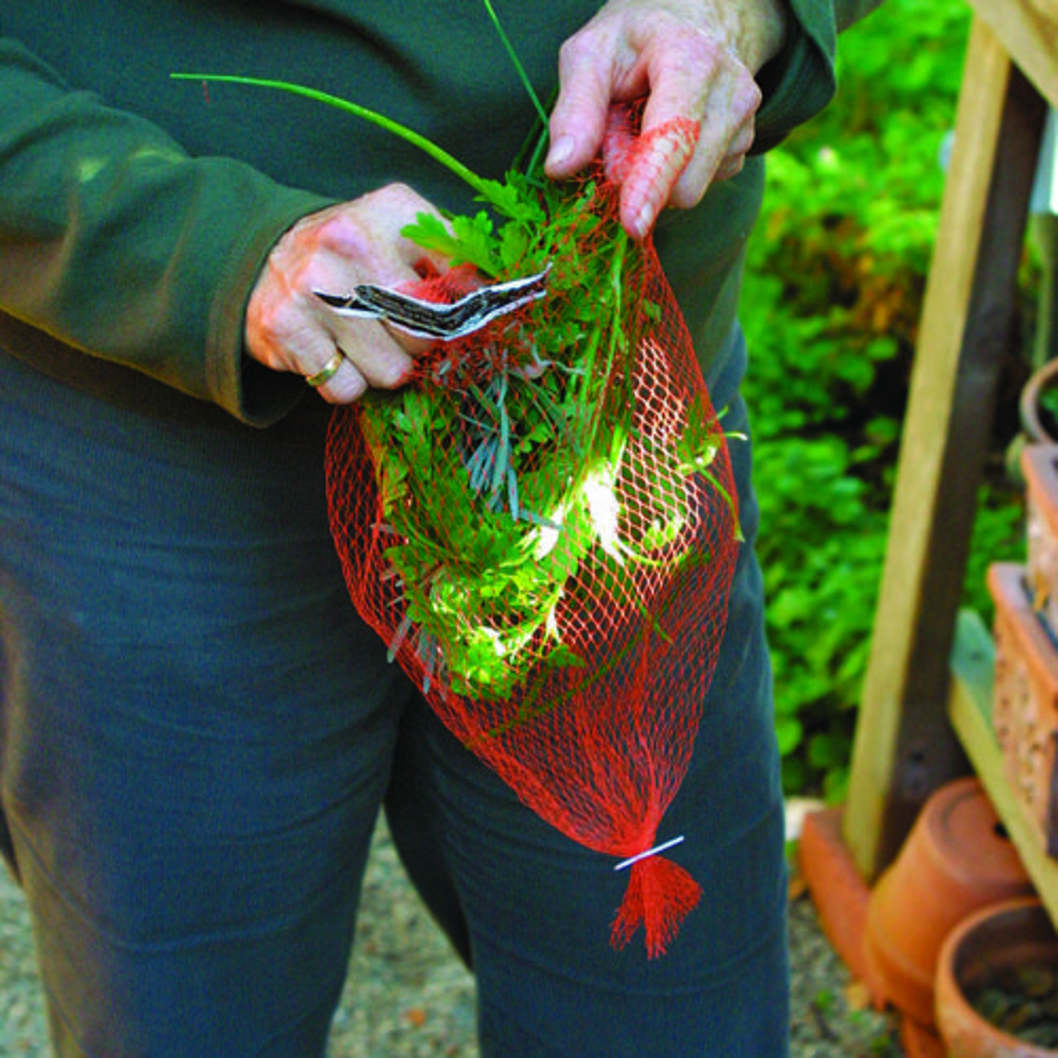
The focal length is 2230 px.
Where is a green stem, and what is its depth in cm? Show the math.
Pixel: (365, 117)
Edges: (170, 75), (491, 185)
Apparent size = sqrt((491 - 170)**2 + (185 - 75)**2) = 339 px
True size ~ 15.6 cm
Depth = focal length * true size / apparent size = 2230 * 15.6 / 339 = 102.6 cm
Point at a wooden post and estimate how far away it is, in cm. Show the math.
Pixel: (946, 458)
Edges: (870, 877), (997, 39)
Apparent size = sqrt((997 - 870)**2 + (877 - 39)**2) = 848 px
True size ~ 65.9 cm
Depth = focal length * true size / apparent size = 2230 * 65.9 / 848 = 173.3 cm
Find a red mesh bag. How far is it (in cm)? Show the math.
Pixel: (555, 538)
Edges: (612, 138), (618, 944)
Apparent size = sqrt((618 - 612)**2 + (944 - 138)**2) = 806 px
True size ~ 38.4 cm
Depth = focal length * true size / apparent size = 2230 * 38.4 / 806 = 106.2 cm
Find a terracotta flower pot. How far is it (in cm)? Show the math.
Pixel: (936, 894)
Edges: (881, 1001), (984, 794)
Apparent size = sqrt((984 - 881)**2 + (1001 - 794)**2) = 231 px
True size ~ 18.3 cm
Depth = focal length * true size / apparent size = 2230 * 18.3 / 231 = 176.7 cm
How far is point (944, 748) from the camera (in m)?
1.87
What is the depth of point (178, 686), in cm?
114.4
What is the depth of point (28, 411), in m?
1.14
